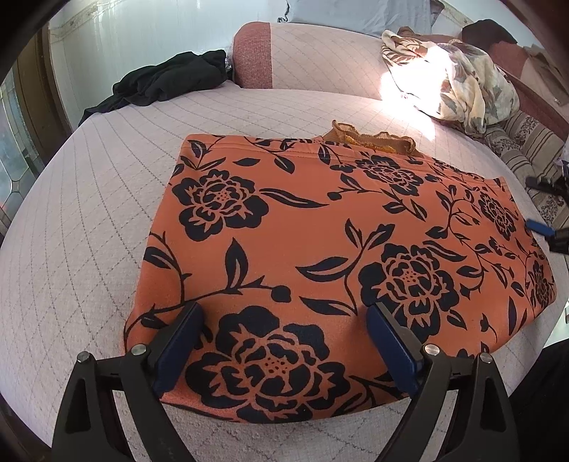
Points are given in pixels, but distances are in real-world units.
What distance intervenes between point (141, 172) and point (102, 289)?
159mm

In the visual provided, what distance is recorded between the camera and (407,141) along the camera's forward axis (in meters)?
0.259

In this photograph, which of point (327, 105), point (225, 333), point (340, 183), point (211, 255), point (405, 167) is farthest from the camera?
point (327, 105)

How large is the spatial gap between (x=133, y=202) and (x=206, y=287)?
15.2 cm

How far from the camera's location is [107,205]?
187mm

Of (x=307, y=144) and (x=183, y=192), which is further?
(x=307, y=144)

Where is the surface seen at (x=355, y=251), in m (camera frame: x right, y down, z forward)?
(0.048, 0.004, 0.141)

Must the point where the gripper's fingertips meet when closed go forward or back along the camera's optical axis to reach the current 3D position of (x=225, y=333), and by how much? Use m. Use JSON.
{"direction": "back", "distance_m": 0.025}

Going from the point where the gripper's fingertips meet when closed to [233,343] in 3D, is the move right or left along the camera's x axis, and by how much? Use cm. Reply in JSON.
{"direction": "left", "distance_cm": 2.6}

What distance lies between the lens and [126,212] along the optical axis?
0.592ft

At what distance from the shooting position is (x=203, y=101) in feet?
1.219

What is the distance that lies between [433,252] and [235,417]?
0.173 metres

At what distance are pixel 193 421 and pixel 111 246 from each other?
0.161 metres

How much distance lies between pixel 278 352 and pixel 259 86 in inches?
23.86

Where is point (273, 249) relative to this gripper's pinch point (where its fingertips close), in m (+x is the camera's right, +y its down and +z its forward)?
(-0.006, -0.032, 0.008)

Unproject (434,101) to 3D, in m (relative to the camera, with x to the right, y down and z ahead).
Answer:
(0.408, -0.385, 0.390)

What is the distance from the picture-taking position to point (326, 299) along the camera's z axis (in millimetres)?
120

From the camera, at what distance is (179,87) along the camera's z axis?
1.187 ft

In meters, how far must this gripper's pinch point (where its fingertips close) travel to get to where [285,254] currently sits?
0.029

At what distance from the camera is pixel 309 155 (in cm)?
21.5

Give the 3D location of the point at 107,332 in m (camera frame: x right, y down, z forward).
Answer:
(-0.128, 0.064, 0.112)

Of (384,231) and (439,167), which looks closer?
(384,231)

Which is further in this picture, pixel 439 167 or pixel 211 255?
pixel 439 167

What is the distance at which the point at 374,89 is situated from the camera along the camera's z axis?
19.13 inches

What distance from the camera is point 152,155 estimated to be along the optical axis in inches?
9.59

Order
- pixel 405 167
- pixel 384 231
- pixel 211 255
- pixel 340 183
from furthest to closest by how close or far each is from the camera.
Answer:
pixel 405 167 > pixel 340 183 > pixel 384 231 > pixel 211 255

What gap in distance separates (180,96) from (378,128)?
0.439 metres
